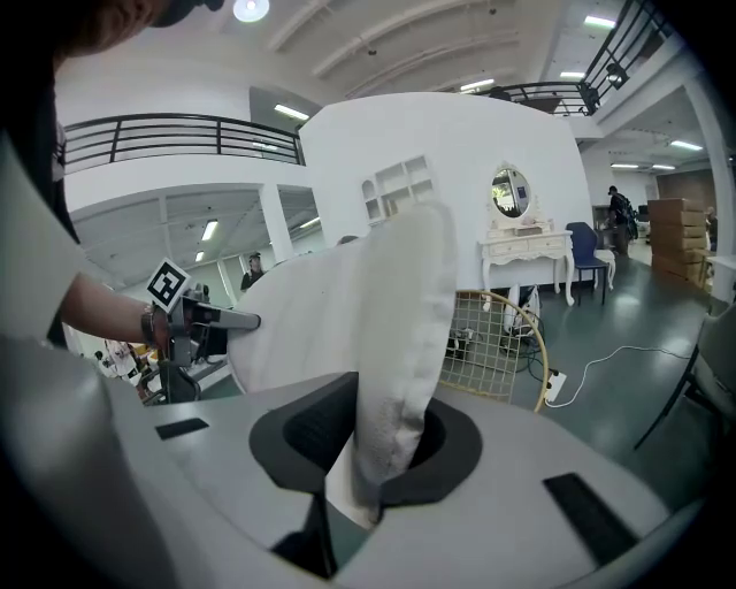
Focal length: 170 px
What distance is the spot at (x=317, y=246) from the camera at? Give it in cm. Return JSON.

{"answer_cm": 608.5}

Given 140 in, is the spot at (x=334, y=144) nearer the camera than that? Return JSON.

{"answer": true}

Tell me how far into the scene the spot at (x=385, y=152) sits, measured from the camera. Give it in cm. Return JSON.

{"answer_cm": 201.4}

